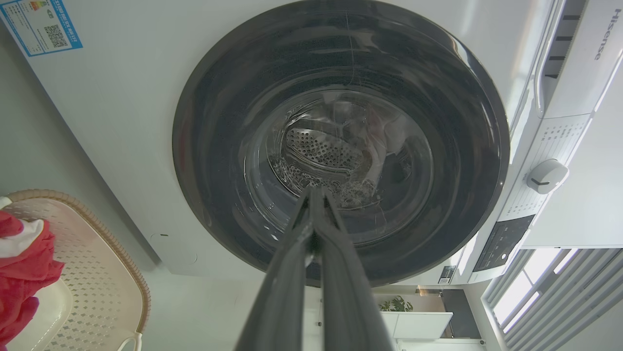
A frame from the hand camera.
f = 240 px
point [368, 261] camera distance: 45.0 cm
